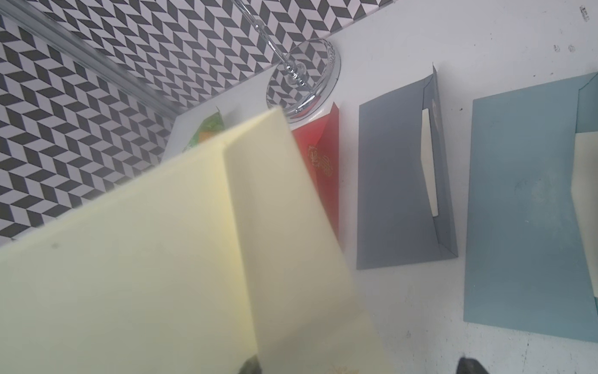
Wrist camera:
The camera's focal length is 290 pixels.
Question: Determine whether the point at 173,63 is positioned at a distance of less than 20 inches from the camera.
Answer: No.

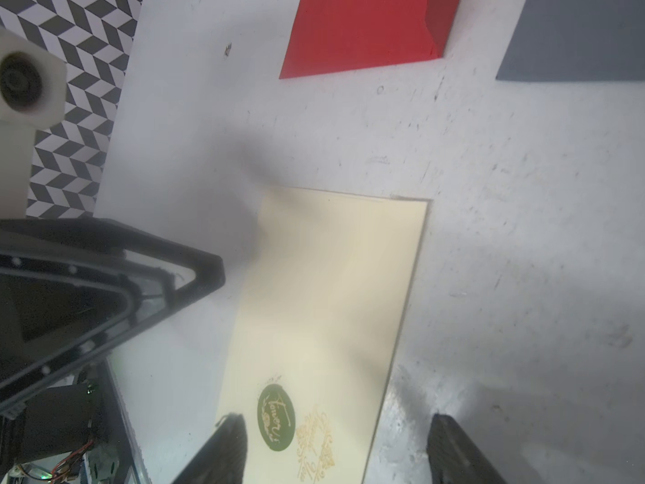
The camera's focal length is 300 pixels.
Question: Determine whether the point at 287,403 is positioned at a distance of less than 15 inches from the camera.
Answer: Yes.

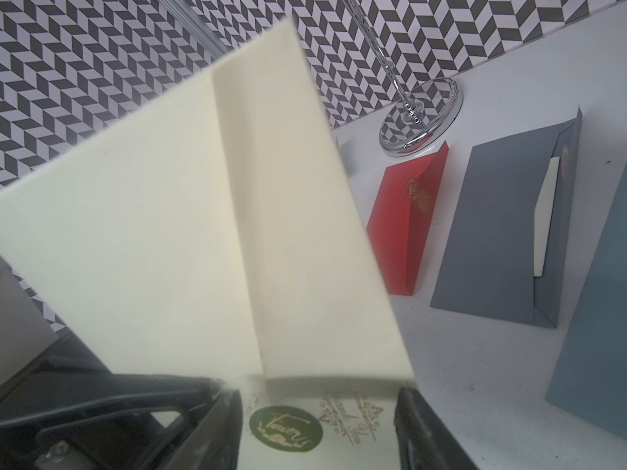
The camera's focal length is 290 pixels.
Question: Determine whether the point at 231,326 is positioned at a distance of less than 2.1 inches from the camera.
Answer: No.

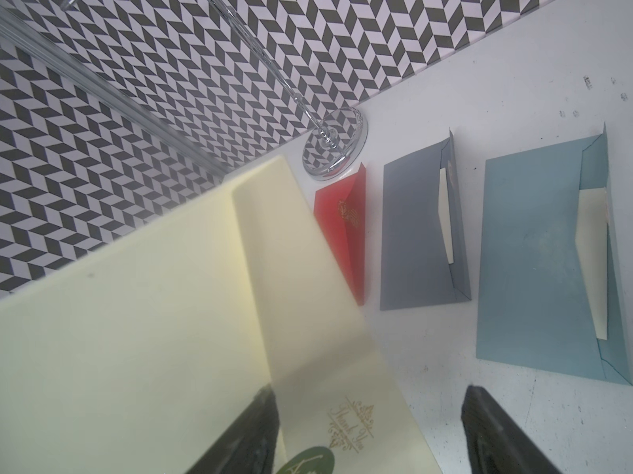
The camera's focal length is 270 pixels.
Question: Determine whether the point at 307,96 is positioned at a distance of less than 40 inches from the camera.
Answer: Yes.

